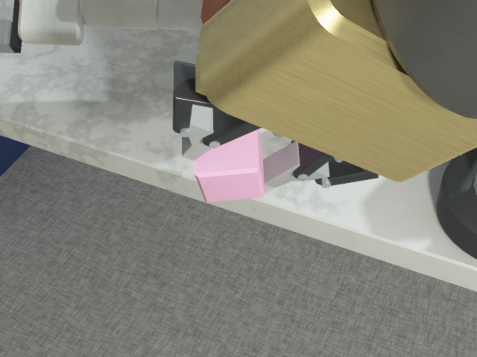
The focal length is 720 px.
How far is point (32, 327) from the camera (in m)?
1.650
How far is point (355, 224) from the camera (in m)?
0.642
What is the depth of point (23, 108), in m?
0.768
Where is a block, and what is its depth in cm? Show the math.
Pixel: (232, 170)
Opposite edges: (195, 169), (262, 163)
Size in pixels = sqrt((262 - 195)**2 + (169 - 163)**2) = 67 px
Physical size ~ 3.0 cm
Depth = focal length * physical size / size in pixels = 720 * 3.0 / 67 = 32.2 cm
